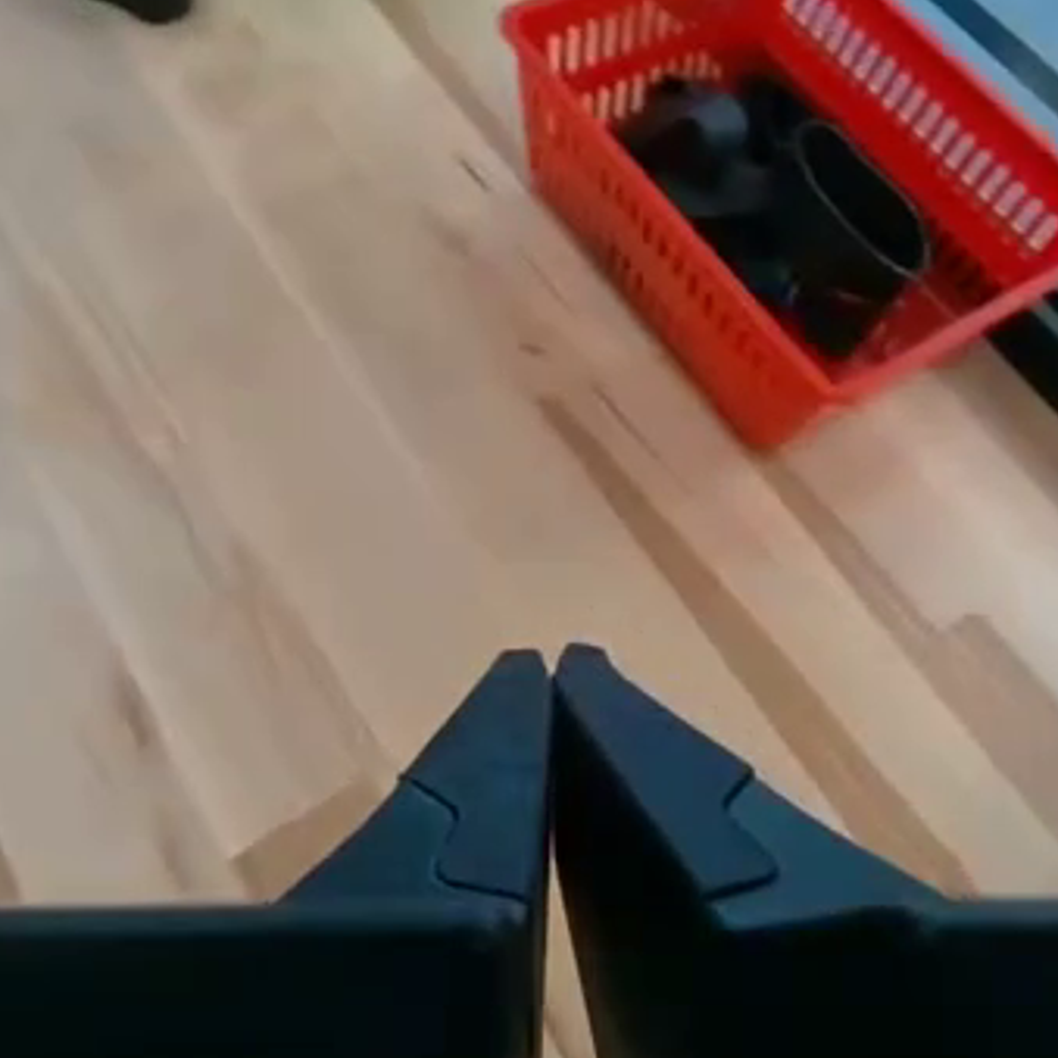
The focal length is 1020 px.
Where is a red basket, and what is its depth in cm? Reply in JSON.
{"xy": [697, 17], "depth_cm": 32.9}
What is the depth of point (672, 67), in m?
0.338
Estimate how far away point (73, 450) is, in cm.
28.2
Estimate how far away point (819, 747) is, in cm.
26.1
